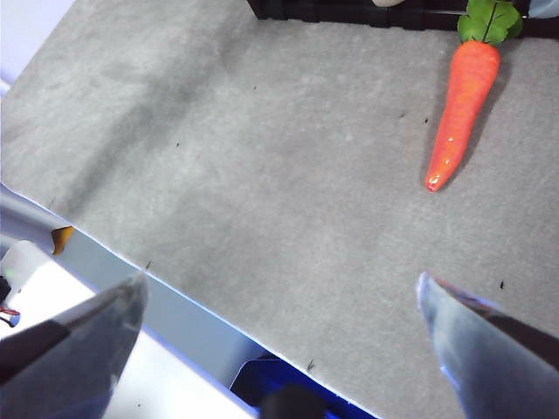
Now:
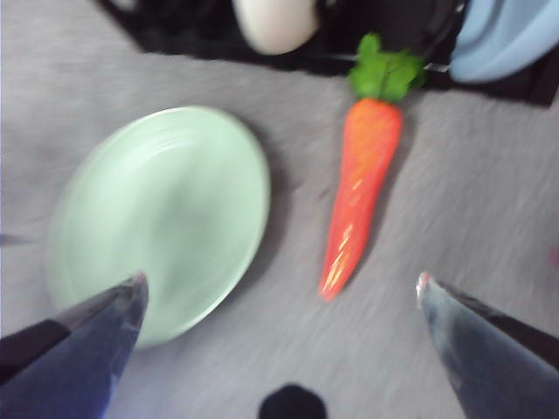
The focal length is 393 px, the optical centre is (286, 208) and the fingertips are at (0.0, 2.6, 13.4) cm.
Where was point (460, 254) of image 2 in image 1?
[544, 164]
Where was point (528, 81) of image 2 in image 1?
out of view
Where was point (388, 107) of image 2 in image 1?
[489, 47]
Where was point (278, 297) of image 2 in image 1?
[386, 194]
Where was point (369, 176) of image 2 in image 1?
[472, 100]
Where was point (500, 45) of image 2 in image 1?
out of view
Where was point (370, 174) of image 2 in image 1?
[473, 98]
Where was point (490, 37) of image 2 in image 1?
out of view
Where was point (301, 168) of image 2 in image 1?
[407, 102]
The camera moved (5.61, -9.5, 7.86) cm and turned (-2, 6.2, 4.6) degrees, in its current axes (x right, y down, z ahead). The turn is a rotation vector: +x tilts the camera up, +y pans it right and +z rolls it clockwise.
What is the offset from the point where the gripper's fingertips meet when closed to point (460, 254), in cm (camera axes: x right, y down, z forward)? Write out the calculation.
Match in image 1: (544, 164)
Lens distortion: small
With the camera's turn undone = (544, 164) rotated by (2, -6.2, -4.6) degrees = (484, 135)
Disparity in y = 135 − 254 = -119 px
Pixels from centre = 135 − 208 = -73 px
Depth = (focal length × move down − pixels from centre × move ahead) / disparity = (393 × (-9.5) − (-73) × 7.86) / (-119) = (-3733.5 − (-573.78)) / (-119) = -3159.72 / (-119) = 26.6 cm
Right of the camera = (x − centre x) × depth / focal length = (460 − 286) × 26.6 / 393 = 11.8 cm
Down from the camera = (y − centre y) × depth / focal length = (254 − 208) × 26.6 / 393 = 3.1 cm
From the fingertips = (right, down, depth) − fingertips = (11.8, 3.1, 26.6) − (0.0, 2.6, 13.4) = (11.8, 0.5, 13.2) cm
Would closing now pinch that exact spot? no
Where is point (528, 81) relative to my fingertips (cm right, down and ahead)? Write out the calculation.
Match in image 1: out of view, so can't triangulate
Depth by eye ≈ 26.9 cm
Right of the camera = (x − centre x) × depth / focal length = (528 − 286) × 26.9 / 393 = 16.6 cm
Down from the camera = (y − centre y) × depth / focal length = (81 − 208) × 26.9 / 393 = -8.7 cm
From the fingertips = (right, down, depth) − fingertips = (16.6, -8.7, 26.9) − (0.0, 2.6, 13.4) = (16.6, -11.3, 13.5) cm
Would closing now pinch that exact spot? no
